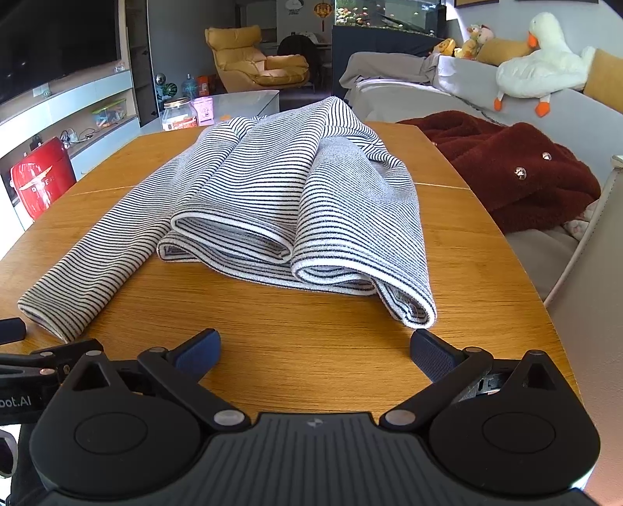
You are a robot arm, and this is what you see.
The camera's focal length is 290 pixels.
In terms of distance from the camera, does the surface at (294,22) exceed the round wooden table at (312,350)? Yes.
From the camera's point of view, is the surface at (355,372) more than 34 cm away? No.
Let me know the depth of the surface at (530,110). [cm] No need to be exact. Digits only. 79
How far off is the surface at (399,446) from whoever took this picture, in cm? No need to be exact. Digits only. 5
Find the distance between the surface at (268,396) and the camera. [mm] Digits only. 133
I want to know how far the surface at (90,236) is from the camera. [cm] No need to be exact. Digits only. 22
